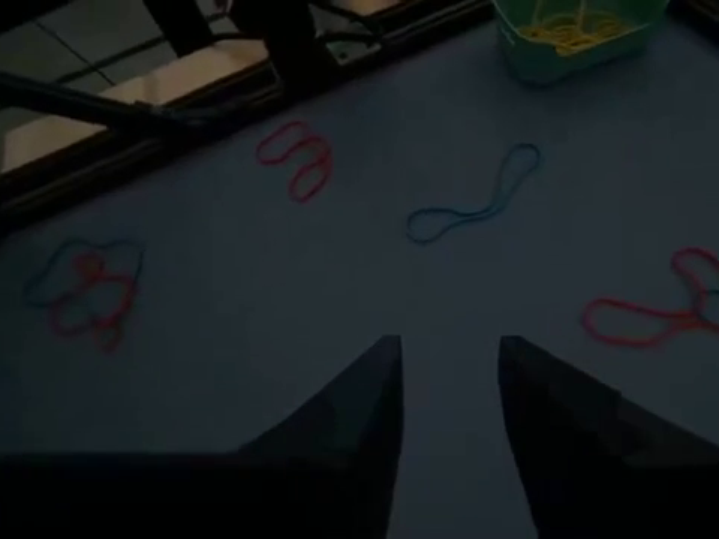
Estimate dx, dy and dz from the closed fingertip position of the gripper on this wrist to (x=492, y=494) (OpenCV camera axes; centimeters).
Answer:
(5.8, 11.7, 17.7)

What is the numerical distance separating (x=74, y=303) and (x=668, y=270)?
19.25 inches

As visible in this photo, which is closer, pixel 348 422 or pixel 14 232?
pixel 348 422

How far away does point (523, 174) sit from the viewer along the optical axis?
15.99 inches

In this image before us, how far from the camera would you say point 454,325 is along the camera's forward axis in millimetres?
350

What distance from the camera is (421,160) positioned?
442mm

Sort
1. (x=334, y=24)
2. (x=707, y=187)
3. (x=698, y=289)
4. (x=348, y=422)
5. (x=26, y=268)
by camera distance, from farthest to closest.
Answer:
(x=334, y=24) > (x=26, y=268) > (x=707, y=187) > (x=698, y=289) > (x=348, y=422)

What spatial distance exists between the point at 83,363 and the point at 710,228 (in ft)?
1.649

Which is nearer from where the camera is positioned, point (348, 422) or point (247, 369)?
point (348, 422)

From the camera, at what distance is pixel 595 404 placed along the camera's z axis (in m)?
0.069

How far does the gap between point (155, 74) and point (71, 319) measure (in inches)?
13.12

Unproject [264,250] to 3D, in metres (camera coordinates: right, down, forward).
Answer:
(-0.081, -0.016, 0.431)

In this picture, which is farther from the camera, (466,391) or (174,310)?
(174,310)

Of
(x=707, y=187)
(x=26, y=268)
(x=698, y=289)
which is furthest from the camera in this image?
(x=26, y=268)

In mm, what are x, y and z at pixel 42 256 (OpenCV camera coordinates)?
(-300, -12, 494)

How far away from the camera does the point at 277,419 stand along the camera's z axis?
34.8cm

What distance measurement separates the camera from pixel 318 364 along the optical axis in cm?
36.2

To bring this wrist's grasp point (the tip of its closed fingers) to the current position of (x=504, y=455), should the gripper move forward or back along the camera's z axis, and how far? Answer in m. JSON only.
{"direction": "forward", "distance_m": 0.187}

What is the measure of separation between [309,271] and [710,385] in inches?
11.71

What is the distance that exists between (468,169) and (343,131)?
0.137 m

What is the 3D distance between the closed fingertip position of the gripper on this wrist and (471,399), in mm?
228

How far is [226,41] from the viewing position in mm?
619

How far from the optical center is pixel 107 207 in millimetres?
510

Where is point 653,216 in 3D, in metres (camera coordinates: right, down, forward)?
(0.227, -0.041, 0.354)

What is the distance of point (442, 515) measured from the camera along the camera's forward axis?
286 mm

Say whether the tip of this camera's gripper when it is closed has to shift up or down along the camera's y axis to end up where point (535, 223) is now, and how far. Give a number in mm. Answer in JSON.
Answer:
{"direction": "up", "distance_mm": 56}

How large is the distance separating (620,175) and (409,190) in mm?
177
